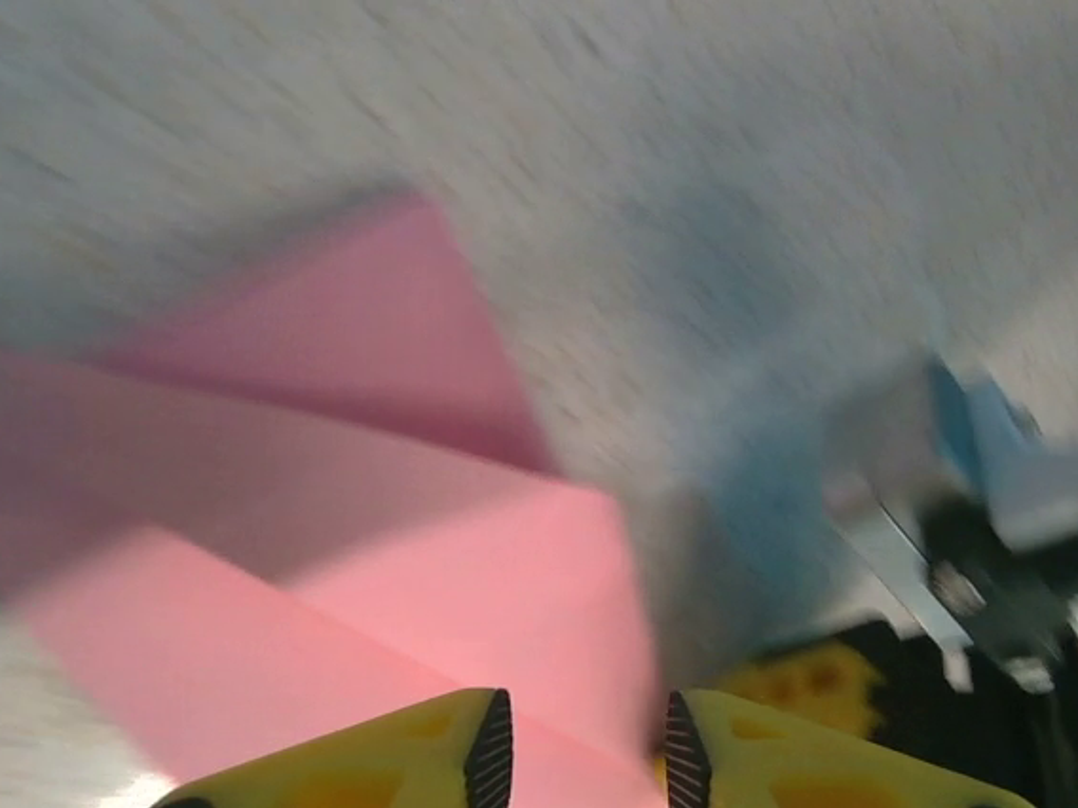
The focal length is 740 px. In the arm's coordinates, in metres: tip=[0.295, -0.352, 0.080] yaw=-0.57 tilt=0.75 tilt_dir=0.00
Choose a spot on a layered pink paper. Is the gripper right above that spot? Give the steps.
Layered pink paper: pixel (446, 549)
Where the gripper would land: (380, 601)
Gap right in the picture ≈ 0.016 m
Gap up in the picture ≈ 0.009 m
Picture right, in the arm's axes = (cos(yaw), sin(yaw)) = (cos(-0.57), sin(-0.57)) = (0.842, -0.540)
Picture up, in the arm's axes = (-sin(yaw), cos(yaw)) = (0.540, 0.842)
Move = gap right × picture right + gap up × picture up = 0.016 × (0.842, -0.540) + 0.009 × (0.540, 0.842) = (0.018, -0.001) m
Goal = tip + move = (0.295, -0.352) + (0.018, -0.001) = (0.313, -0.353) m
Distance to move = √(0.018² + (-0.001)²) = 0.018 m
Lined up (within 0.02 m)? 0.018 < 0.02, so yes
